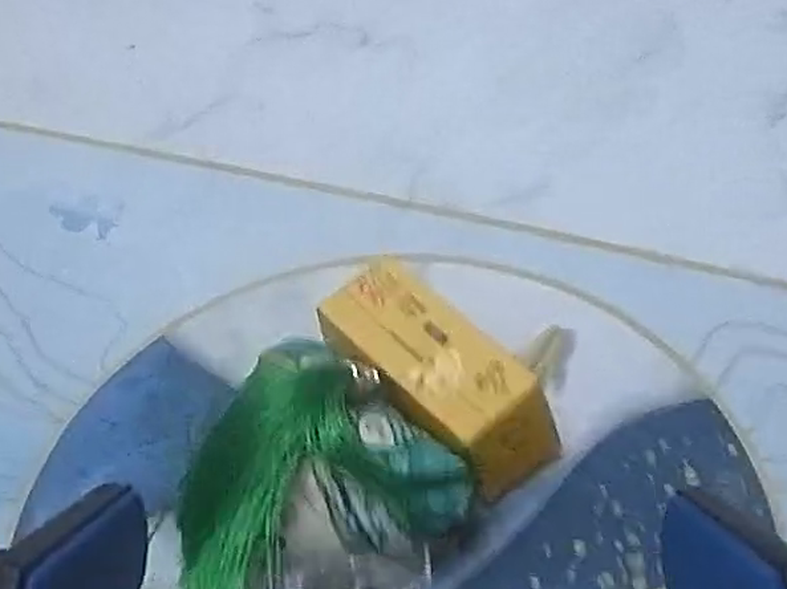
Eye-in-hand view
Side to side, the width of the yellow carton is about 3.4cm.
Along its longest axis, the yellow carton measures 8.3cm.
